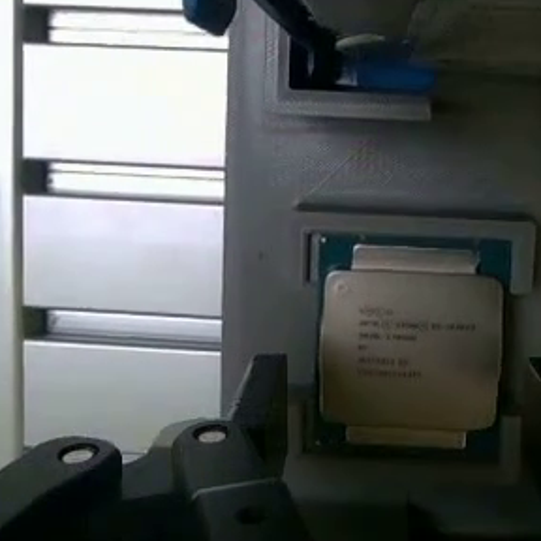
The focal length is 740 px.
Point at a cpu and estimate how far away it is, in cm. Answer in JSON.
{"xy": [410, 346], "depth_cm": 17.0}
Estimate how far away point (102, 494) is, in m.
0.093
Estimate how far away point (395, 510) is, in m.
0.185
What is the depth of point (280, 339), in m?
0.184
